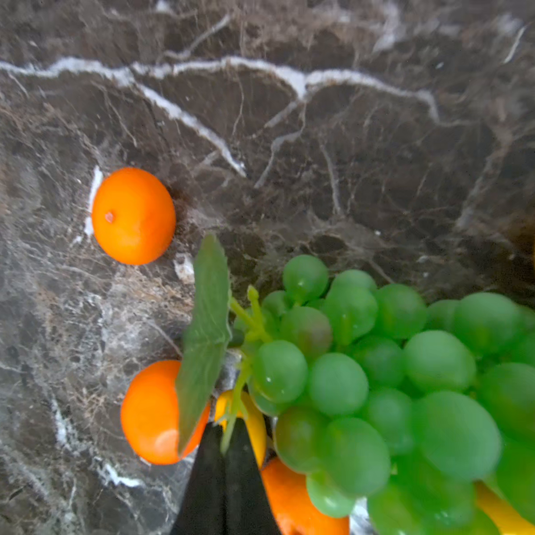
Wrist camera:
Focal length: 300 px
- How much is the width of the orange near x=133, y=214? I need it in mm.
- 40 mm.
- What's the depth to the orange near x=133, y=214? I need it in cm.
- 13.8 cm.
